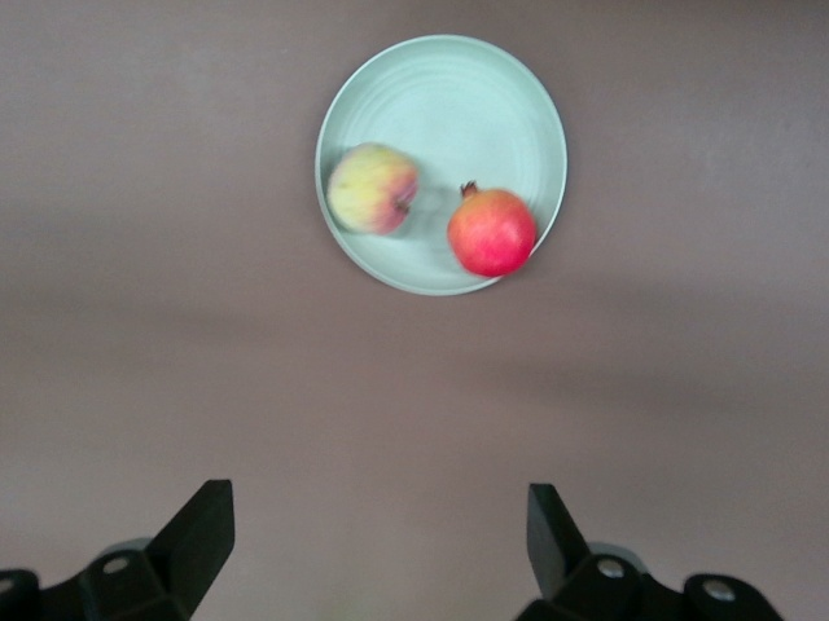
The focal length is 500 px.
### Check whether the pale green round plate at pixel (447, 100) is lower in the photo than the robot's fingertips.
No.

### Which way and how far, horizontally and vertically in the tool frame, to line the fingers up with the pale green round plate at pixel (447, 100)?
The in-plane displacement from the gripper axis to the pale green round plate at pixel (447, 100) amounts to 41 millimeters to the right and 217 millimeters up.

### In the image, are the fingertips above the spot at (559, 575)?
Yes.

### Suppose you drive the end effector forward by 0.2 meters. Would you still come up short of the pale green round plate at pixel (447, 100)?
yes

